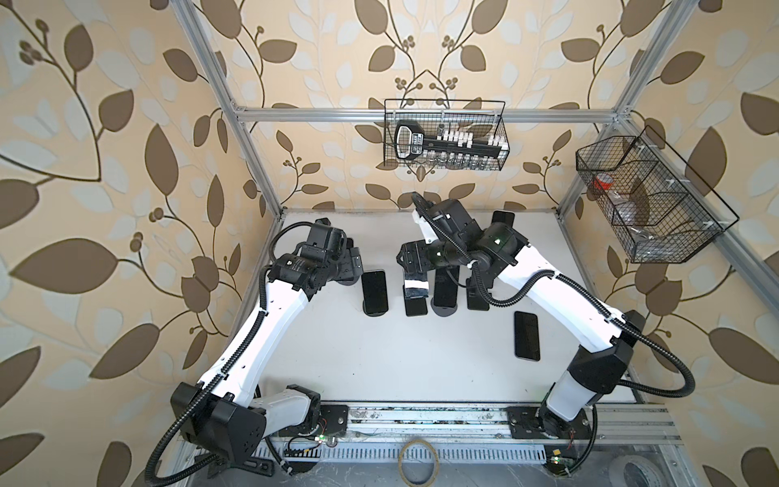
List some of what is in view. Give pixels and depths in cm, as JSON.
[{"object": "purple edged black phone", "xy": [526, 340], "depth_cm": 88.3}, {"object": "black folding phone stand", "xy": [475, 301], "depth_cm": 95.8}, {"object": "tape ring roll", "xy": [435, 456], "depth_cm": 70.3}]
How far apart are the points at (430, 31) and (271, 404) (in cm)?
92.7
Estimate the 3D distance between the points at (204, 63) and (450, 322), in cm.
101.4
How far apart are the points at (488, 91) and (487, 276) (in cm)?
64.6
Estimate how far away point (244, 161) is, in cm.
105.6
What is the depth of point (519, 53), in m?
0.81
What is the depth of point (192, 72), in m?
0.80
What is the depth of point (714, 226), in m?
0.62
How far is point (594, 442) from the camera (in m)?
0.70
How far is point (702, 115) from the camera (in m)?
0.69
